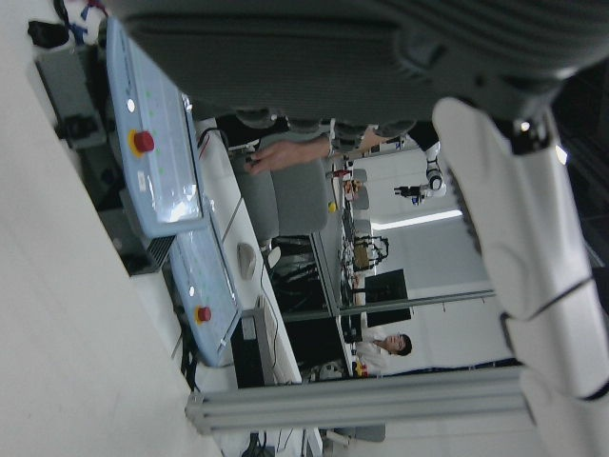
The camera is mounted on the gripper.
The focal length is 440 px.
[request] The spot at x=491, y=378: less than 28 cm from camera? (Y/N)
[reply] N
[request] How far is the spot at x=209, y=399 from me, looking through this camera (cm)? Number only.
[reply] 73.6
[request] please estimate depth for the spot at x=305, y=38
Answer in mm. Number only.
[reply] 81
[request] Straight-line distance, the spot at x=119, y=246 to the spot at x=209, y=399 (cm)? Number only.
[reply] 29.8
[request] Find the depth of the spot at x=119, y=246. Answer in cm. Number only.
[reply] 64.3
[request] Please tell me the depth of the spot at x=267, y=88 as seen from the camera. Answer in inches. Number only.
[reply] 3.8
